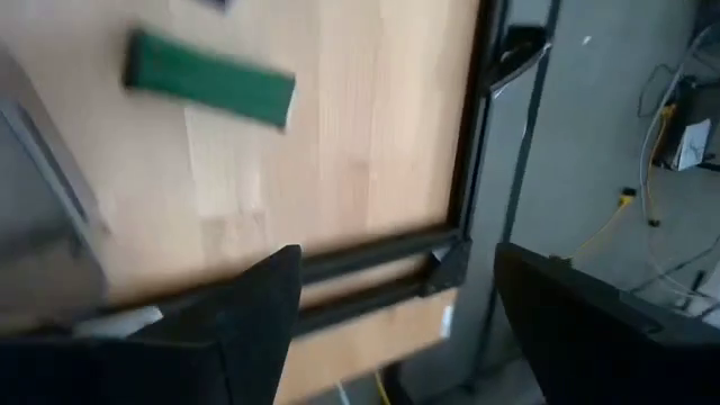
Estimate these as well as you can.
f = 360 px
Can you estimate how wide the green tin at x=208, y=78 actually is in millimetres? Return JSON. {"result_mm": 26}
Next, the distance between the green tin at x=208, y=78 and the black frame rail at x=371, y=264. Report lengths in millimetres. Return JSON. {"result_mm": 220}
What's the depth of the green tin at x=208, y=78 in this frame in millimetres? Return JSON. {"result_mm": 180}
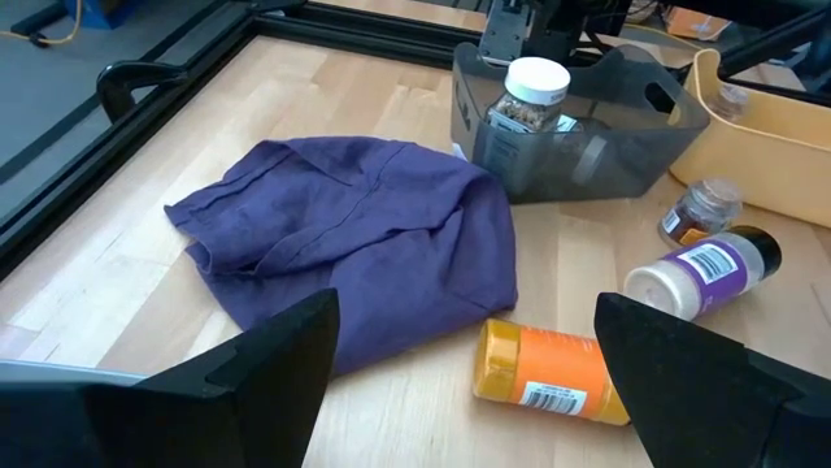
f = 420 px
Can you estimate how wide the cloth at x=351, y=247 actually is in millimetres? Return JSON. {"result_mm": 228}
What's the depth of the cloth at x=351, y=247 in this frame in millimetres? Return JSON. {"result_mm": 308}
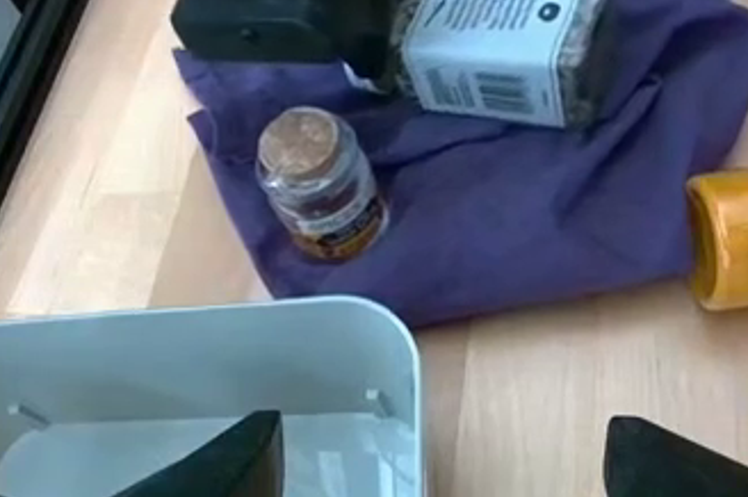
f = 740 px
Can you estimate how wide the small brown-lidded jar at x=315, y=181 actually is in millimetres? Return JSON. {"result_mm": 43}
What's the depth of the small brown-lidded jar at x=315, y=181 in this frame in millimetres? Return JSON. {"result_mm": 266}
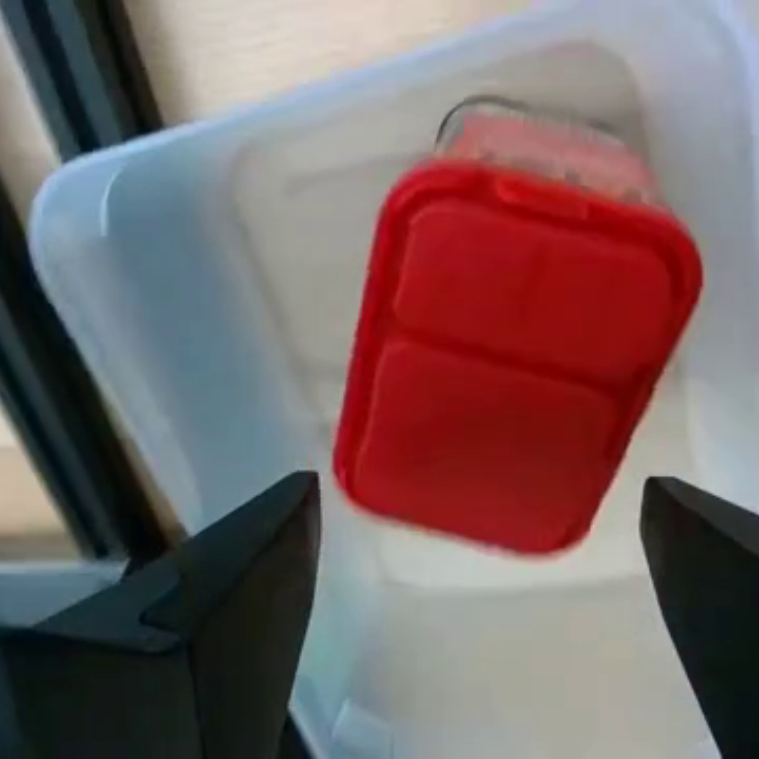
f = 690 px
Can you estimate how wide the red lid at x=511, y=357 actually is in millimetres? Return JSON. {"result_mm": 46}
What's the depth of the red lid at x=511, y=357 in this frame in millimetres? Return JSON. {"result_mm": 104}
